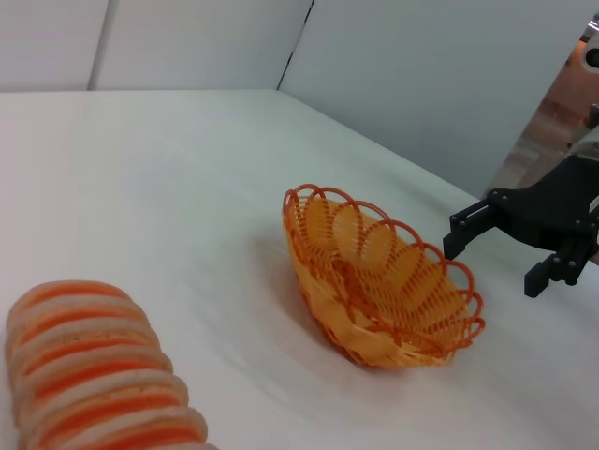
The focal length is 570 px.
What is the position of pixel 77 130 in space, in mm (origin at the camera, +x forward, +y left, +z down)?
(477, 179, -80)

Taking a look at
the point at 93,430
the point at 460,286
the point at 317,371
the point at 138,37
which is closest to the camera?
the point at 93,430

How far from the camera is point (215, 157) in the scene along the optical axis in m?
0.55

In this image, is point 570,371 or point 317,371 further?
point 570,371

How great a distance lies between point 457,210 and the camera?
72.7 centimetres

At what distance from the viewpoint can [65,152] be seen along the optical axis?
17.12 inches

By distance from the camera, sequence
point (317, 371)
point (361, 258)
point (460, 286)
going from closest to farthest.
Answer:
point (317, 371), point (361, 258), point (460, 286)

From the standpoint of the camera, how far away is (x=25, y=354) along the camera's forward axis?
21.1cm

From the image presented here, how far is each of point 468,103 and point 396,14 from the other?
0.544ft

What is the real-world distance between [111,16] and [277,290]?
0.33m

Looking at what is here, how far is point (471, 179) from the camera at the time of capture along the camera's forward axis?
881 mm

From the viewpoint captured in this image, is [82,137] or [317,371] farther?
[82,137]

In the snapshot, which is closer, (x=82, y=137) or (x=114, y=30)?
(x=82, y=137)

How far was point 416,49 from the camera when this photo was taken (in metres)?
0.83

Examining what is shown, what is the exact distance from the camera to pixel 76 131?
0.47 metres

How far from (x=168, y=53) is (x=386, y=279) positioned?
377mm

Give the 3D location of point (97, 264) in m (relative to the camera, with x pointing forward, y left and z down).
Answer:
(0.329, 0.112, 0.021)

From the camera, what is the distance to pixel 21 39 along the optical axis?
18.55 inches

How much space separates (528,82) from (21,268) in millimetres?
722

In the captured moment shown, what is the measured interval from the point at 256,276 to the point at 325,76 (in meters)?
0.58

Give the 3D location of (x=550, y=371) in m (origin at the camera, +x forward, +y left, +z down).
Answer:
(0.445, -0.199, 0.111)

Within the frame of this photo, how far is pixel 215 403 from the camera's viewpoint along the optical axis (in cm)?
27.2

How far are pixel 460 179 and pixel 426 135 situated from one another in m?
0.09
